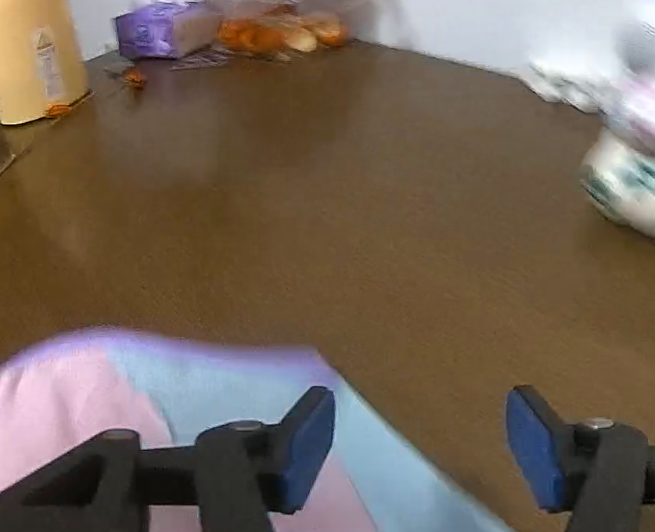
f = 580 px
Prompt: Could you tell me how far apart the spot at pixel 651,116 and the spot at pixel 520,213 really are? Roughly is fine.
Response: Approximately 11 cm.

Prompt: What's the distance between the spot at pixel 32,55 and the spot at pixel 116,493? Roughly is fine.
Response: Approximately 75 cm.

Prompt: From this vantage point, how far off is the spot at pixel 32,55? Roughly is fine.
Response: Approximately 66 cm.

